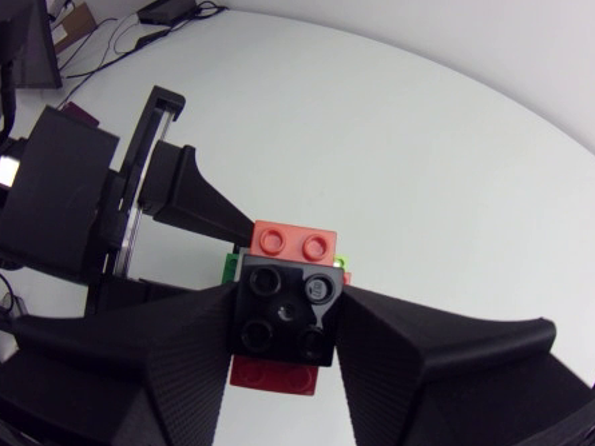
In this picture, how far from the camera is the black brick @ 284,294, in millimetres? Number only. 90
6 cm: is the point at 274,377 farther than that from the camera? yes
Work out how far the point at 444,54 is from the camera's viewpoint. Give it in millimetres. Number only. 514
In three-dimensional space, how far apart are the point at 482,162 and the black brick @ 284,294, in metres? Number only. 0.437
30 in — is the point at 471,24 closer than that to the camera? yes
